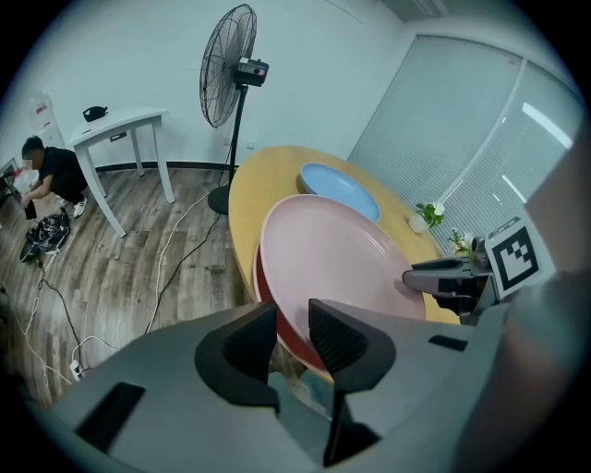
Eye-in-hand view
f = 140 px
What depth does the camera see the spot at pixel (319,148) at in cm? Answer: 145.7
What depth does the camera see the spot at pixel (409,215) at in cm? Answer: 58.6
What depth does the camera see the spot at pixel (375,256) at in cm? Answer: 20.3
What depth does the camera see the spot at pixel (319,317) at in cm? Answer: 8.5
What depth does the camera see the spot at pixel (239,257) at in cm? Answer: 17.0
